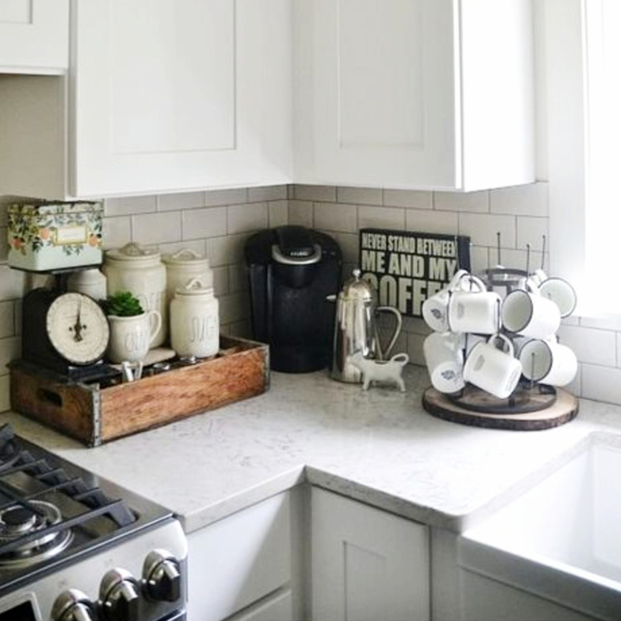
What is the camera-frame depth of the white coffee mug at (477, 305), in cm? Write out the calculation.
Edge pixels: (473, 275), (473, 334)
Physical size parallel to the image plane ≈ 12.1 cm
Apparent size = 334 - 275 = 59 px
Focal length ≈ 890 px
Distance from the camera = focal length * physical size / apparent size = 890 * 12.1 / 59 = 182.5 cm
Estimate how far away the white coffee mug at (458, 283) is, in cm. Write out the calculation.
Edge pixels: (473, 275), (427, 326)
Physical size parallel to the image plane ≈ 14.6 cm
Apparent size = sqrt((473 - 427)^2 + (326 - 275)^2) = 69 px
Distance from the camera = focal length * physical size / apparent size = 890 * 14.6 / 69 = 188.3 cm
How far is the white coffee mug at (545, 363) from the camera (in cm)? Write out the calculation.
Edge pixels: (520, 362), (578, 362)
Physical size parallel to the image plane ≈ 12.2 cm
Apparent size = 578 - 520 = 58 px
Distance from the camera = focal length * physical size / apparent size = 890 * 12.2 / 58 = 187.2 cm
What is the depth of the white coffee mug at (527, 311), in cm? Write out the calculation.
Edge pixels: (500, 314), (560, 314)
Physical size parallel to the image plane ≈ 12.3 cm
Apparent size = 560 - 500 = 60 px
Distance from the camera = focal length * physical size / apparent size = 890 * 12.3 / 60 = 182.4 cm
